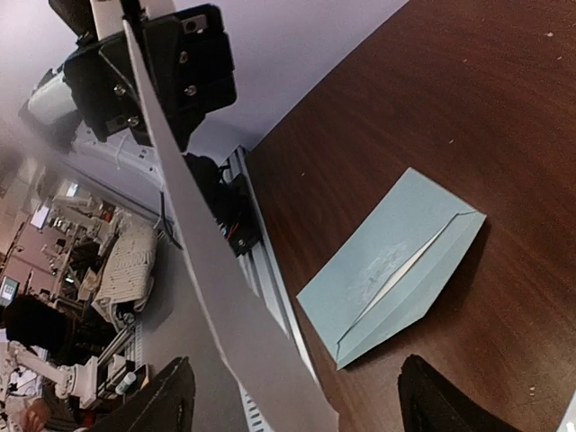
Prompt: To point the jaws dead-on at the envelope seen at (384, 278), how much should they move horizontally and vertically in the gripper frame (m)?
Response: right: 0.096; down: 0.101

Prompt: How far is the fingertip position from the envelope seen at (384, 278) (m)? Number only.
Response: 0.241

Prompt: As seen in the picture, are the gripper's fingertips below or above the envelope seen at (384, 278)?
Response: below

